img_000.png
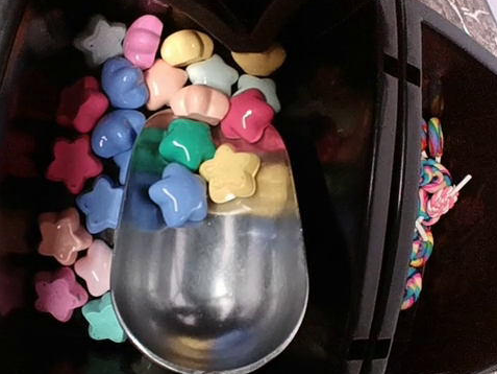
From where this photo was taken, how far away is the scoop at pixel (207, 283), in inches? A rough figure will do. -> Roughly 4 inches from the viewpoint.
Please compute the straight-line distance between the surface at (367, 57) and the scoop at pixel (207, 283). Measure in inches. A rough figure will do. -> It comes to 4 inches.
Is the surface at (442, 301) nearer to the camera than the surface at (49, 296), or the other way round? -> That would be the surface at (49, 296).
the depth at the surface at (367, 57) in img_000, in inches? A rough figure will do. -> Maybe 4 inches.
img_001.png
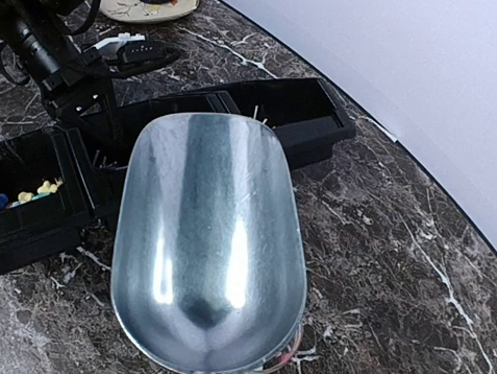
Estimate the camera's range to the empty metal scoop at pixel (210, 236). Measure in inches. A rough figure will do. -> 4 inches or so.
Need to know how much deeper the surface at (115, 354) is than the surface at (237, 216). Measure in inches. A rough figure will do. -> 7 inches, approximately.
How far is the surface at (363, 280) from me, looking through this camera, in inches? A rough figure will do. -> About 16 inches from the camera.
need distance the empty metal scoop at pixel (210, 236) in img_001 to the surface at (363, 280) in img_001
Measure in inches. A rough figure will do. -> I get 14 inches.
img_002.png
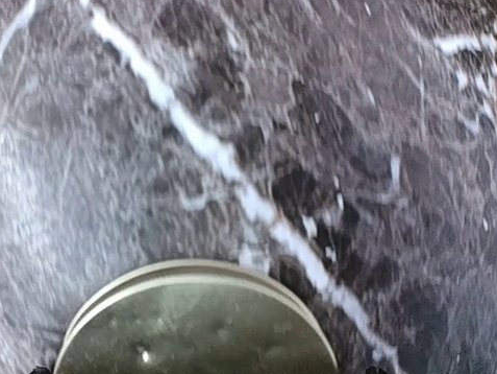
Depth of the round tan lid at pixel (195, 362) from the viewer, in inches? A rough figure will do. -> Roughly 3 inches.
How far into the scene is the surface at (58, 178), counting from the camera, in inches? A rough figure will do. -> It's roughly 4 inches from the lens.
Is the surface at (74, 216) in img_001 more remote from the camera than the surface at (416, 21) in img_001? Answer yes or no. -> no
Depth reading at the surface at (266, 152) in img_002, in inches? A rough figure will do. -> Roughly 4 inches.
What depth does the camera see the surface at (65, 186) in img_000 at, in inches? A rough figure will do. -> Its depth is about 5 inches.
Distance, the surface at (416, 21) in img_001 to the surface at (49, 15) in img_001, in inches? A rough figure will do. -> Approximately 19 inches.
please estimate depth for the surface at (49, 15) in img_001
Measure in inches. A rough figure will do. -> 11 inches or so.
